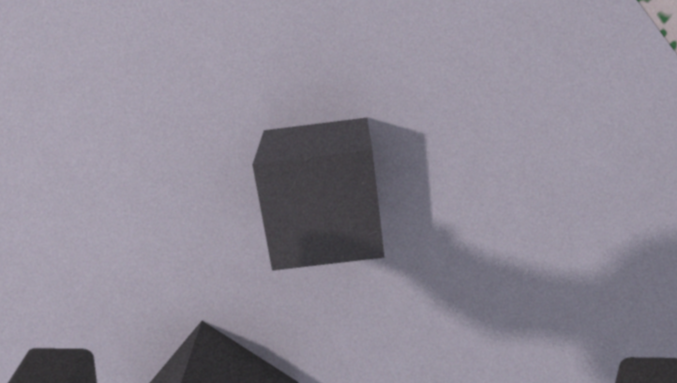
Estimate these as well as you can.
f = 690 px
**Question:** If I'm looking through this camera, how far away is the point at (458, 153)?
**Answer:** Approximately 18.7 centimeters.

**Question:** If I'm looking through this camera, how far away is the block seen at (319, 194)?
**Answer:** Approximately 16.2 centimeters.

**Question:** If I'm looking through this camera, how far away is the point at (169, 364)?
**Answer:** Approximately 20.6 centimeters.

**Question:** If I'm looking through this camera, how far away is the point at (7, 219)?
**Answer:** Approximately 19.4 centimeters.

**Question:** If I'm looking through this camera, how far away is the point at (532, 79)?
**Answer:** Approximately 18.0 centimeters.

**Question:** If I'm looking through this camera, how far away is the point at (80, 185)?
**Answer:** Approximately 19.0 centimeters.

